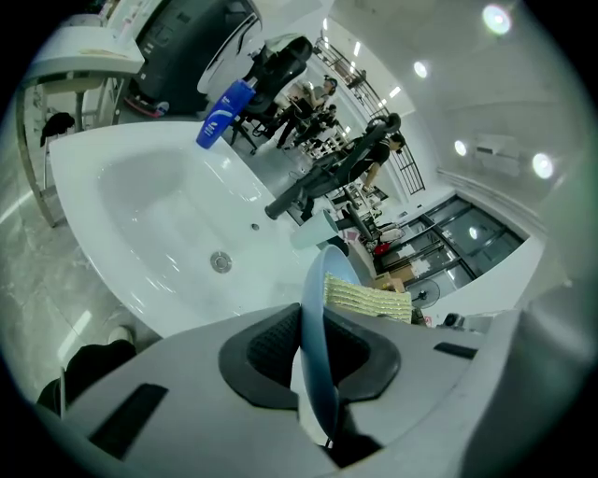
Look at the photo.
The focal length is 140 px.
Where along the depth axis is point (378, 180), counting from the camera? Reply in plain English.
Looks like 532.8 cm.

Where along the depth axis is point (306, 176), counting from the camera? Reply in plain English.
Looks like 31.3 cm.

Where along the depth axis is point (251, 294), counting from the camera? Reply in plain English.
Looks like 34.9 cm.

Where along the depth axis is point (400, 199), counting from the camera? Reply in plain English.
Looks like 518.5 cm.

Where along the depth axis is point (416, 233), counting from the camera? Reply in plain English.
Looks like 423.9 cm.

